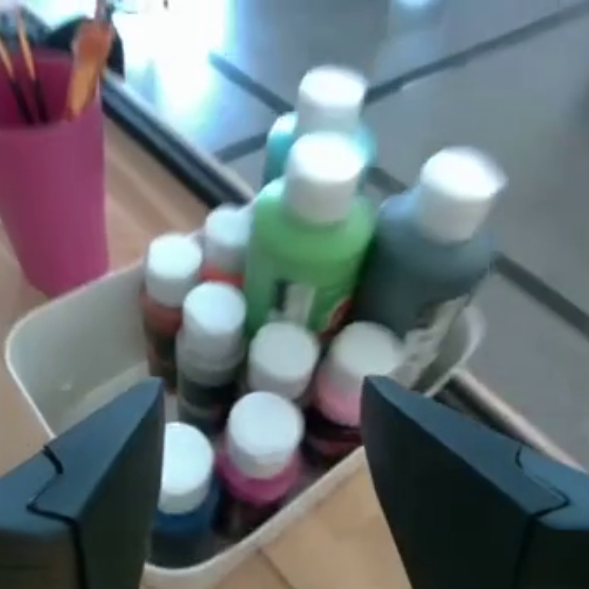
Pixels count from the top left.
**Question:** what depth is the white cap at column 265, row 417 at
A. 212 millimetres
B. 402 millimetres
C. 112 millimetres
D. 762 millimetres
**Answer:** A

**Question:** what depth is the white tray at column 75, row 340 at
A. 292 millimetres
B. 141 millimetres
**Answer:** A

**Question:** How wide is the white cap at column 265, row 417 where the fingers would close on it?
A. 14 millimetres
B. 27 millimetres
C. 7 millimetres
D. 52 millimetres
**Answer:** B

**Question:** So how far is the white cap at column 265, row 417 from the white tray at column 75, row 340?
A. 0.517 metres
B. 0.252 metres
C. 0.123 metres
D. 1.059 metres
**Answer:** C

